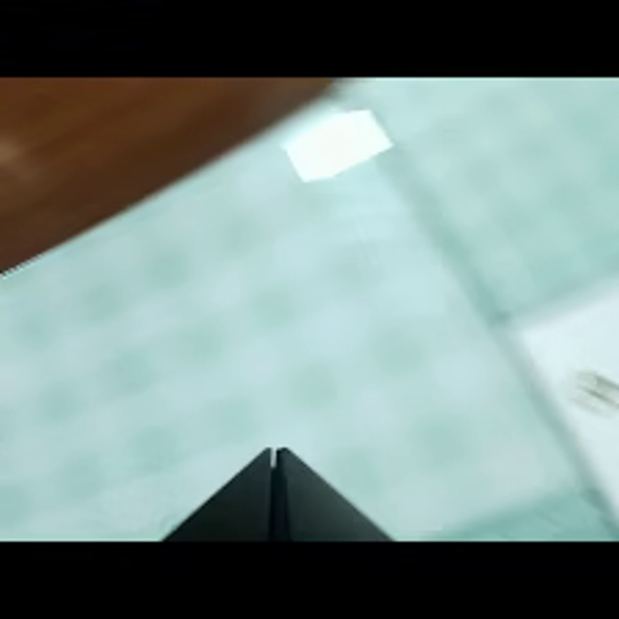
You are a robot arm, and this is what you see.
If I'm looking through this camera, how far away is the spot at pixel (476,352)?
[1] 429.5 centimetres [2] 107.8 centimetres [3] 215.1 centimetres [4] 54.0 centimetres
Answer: 4
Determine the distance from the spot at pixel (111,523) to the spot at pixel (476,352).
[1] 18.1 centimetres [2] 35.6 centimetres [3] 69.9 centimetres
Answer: 2
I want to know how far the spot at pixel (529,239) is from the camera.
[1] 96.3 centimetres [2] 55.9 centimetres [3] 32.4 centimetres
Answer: 2
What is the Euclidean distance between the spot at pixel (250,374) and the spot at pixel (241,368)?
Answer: 1.0 centimetres
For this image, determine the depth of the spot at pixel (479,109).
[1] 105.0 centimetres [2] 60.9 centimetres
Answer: 2
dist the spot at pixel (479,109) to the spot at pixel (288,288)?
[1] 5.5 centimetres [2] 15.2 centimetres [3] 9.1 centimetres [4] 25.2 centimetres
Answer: 4
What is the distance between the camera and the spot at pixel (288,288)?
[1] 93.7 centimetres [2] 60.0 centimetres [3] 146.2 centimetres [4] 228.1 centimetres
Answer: 2
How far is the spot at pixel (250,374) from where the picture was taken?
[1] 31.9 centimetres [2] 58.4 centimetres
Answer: 2
